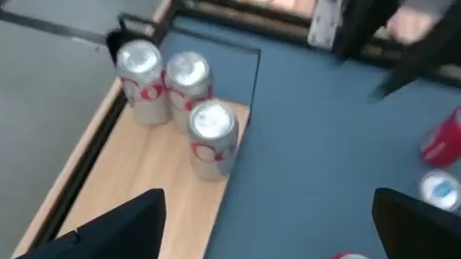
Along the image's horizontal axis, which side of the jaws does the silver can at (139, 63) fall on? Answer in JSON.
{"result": "left"}
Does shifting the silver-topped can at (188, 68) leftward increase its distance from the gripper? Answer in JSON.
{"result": true}
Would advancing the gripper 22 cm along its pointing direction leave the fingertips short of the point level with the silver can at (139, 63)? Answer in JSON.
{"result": true}
